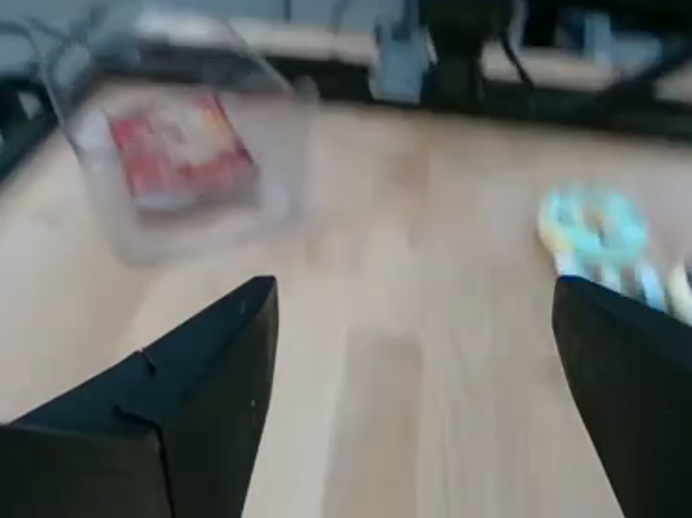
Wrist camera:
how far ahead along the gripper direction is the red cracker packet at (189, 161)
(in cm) 33.5 cm
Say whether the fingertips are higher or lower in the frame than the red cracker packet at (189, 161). Lower
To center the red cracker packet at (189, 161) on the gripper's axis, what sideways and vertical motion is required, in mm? Left: 140 mm and down: 76 mm
